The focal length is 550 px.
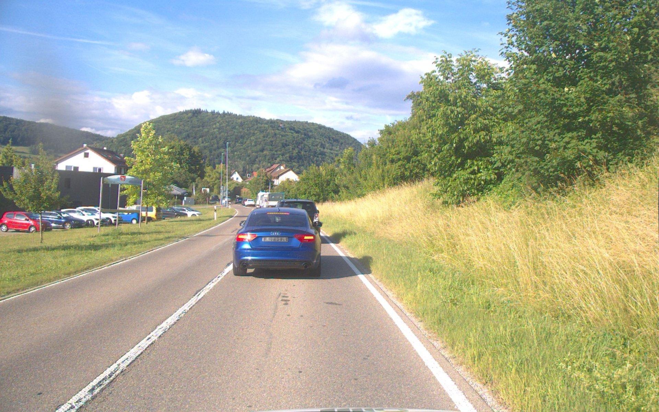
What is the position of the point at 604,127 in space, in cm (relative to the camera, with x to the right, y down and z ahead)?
(725, -193, 1487)

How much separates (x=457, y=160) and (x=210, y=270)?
13403 millimetres

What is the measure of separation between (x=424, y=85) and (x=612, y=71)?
32.8ft

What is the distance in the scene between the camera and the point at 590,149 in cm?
1408

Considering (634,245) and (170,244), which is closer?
(634,245)

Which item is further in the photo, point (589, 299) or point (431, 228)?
point (431, 228)

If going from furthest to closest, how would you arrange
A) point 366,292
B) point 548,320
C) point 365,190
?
point 365,190 > point 366,292 > point 548,320

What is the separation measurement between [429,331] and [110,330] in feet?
12.5

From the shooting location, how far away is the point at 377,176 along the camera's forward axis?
44.2m

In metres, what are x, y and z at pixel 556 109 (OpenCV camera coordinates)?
(6.34, -2.54, 15.87)

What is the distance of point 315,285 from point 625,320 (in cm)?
538

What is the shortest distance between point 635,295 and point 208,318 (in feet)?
17.6

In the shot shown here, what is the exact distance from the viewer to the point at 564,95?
14.4m

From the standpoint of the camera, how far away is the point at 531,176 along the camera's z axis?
18352 millimetres

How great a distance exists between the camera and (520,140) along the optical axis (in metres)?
16.7

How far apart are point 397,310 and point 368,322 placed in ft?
2.72

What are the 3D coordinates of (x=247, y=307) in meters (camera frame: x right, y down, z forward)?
(-1.27, 1.45, 8.02)

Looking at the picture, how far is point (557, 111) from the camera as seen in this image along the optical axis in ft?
50.2

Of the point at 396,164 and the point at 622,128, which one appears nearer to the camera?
the point at 622,128

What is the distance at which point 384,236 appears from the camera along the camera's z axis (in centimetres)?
1849

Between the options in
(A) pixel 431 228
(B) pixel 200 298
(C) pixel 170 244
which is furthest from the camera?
(C) pixel 170 244

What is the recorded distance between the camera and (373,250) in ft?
52.5

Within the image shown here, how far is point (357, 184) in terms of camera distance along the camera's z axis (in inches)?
2004
